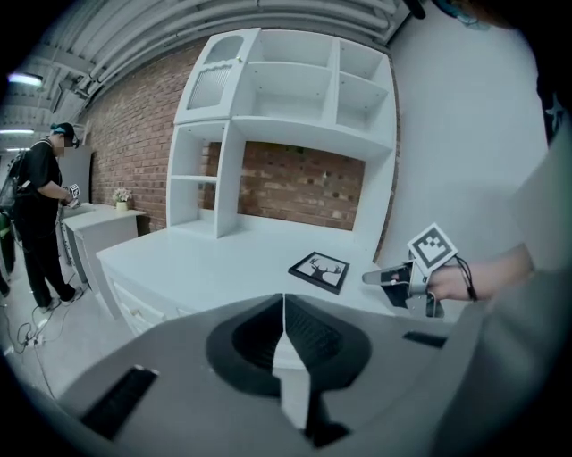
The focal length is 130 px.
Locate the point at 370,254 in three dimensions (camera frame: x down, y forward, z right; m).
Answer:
(0.123, 0.560, 0.400)

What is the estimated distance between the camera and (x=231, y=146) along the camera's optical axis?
1.691ft

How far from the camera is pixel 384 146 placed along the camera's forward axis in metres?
0.442

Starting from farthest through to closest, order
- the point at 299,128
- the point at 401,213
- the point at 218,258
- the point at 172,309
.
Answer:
the point at 401,213
the point at 299,128
the point at 218,258
the point at 172,309

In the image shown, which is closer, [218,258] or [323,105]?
[218,258]

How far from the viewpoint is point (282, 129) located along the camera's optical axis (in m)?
0.508

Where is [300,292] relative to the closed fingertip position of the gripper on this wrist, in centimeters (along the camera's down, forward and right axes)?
(10.1, 19.6, 3.1)

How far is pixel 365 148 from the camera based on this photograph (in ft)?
1.700

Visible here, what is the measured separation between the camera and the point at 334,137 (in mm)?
497

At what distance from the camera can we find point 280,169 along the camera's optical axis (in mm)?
771

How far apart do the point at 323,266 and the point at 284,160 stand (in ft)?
2.105

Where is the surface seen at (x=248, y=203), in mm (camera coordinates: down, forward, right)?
(-159, 821, -222)

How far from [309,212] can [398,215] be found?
613 mm

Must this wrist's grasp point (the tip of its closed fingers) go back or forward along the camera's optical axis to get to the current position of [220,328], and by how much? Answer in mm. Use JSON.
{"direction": "back", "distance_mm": 62}

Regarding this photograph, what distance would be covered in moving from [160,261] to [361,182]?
1.051 m

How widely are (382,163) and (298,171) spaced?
0.457 metres

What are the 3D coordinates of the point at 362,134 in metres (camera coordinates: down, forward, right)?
(-0.378, 0.431, 0.312)

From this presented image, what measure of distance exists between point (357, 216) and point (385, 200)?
24.1cm

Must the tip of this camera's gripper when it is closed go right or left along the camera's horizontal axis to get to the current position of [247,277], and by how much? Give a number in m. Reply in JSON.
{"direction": "left", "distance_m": 0.105}

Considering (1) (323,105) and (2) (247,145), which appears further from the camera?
(2) (247,145)

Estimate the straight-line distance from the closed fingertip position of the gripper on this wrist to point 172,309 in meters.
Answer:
0.287

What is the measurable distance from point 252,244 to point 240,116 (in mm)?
529

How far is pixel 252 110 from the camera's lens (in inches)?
23.76

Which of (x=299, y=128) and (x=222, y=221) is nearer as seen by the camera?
(x=299, y=128)

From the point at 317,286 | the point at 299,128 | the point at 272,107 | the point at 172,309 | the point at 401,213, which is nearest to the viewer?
the point at 172,309

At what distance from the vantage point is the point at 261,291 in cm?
28.9

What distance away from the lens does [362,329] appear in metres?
0.048
